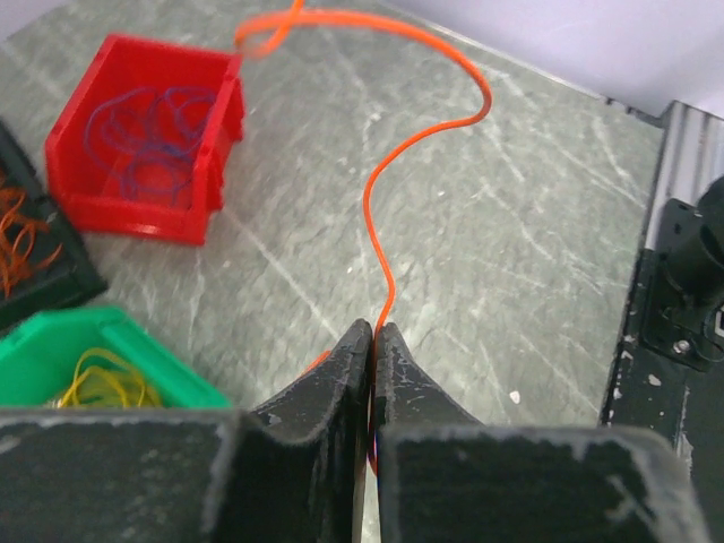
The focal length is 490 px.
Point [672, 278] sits 457 millimeters from the camera.
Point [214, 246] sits 447 millimeters from the camera.
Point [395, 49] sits 617 millimeters from the camera.
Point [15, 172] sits 370 millimeters from the camera.
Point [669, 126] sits 601 millimeters from the camera.
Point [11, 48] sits 545 millimeters from the camera.
